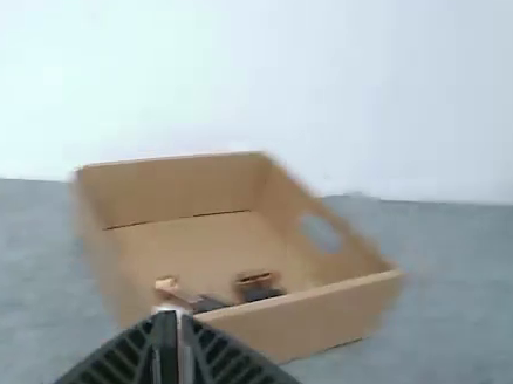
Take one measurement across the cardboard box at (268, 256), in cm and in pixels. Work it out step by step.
Physical size ≈ 21.7 cm
Opposite edges: (93, 270), (374, 248)
Apparent size = √((374 − 93)² + (270 − 248)²) = 282 px
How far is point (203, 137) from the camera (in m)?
0.530
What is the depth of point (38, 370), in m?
0.337
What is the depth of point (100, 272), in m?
0.399
